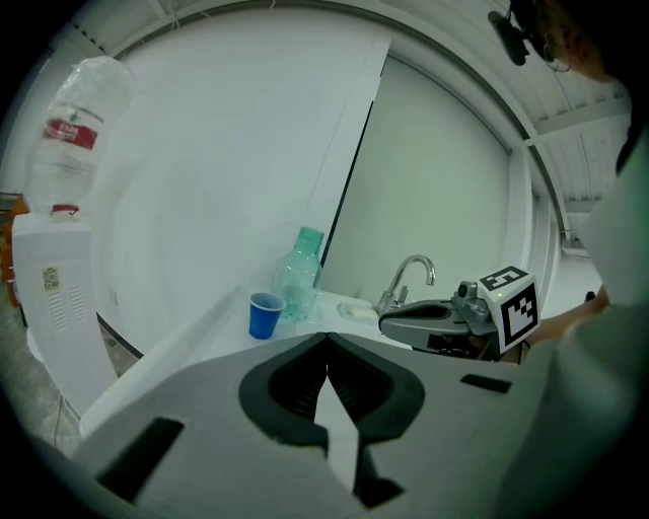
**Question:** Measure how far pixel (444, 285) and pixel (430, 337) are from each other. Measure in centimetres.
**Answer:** 84.2 centimetres

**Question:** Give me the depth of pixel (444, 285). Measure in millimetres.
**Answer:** 748 millimetres

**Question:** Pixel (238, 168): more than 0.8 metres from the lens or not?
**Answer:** no

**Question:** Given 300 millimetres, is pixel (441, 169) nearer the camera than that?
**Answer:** no

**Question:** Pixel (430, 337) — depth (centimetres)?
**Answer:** 13.7 centimetres

